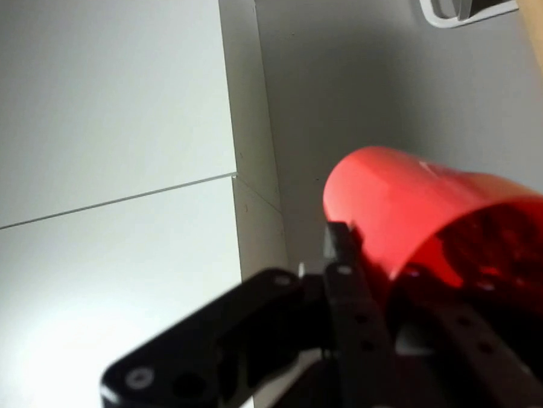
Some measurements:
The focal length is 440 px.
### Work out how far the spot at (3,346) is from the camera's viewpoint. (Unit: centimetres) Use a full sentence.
The spot at (3,346) sits 98.7 centimeters from the camera.

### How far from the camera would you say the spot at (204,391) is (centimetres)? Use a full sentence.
The spot at (204,391) appears at a camera distance of 8.6 centimeters.

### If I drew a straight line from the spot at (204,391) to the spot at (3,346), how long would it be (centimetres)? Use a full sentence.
A straight line from the spot at (204,391) to the spot at (3,346) would be 111.6 centimeters long.

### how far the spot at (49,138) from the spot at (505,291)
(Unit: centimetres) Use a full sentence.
The spot at (505,291) lies at a distance from the spot at (49,138) of about 117.7 centimeters.

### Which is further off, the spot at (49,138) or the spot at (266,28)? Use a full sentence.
Checking the spot at (49,138) against the spot at (266,28), the farther from the camera turns out to be the spot at (266,28).

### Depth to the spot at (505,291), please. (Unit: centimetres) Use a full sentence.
From where the picture was taken, the spot at (505,291) is about 11.8 centimeters away.

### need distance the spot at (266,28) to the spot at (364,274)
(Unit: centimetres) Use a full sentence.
The segment joining the spot at (266,28) and the spot at (364,274) has a length of 134.6 centimeters.

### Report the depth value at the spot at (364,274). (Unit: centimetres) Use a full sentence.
Seen from the camera, the spot at (364,274) lies at a depth of 12.8 centimeters.

